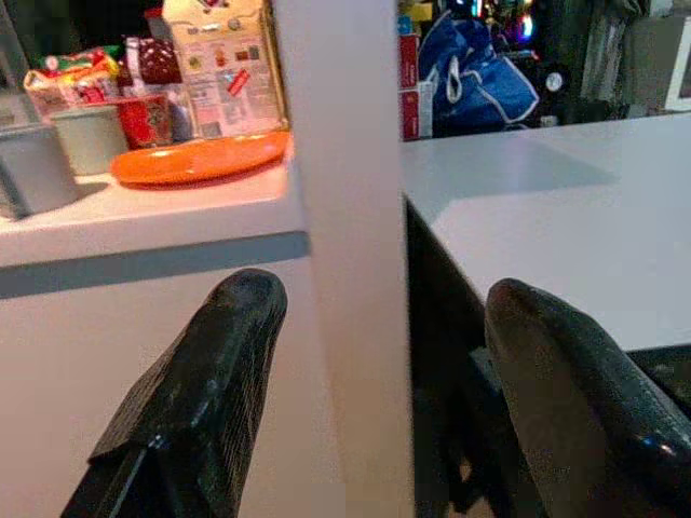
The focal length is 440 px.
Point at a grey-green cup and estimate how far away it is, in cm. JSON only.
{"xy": [90, 135], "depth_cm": 55.3}
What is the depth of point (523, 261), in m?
0.40
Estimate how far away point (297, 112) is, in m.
0.36
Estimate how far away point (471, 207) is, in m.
0.54
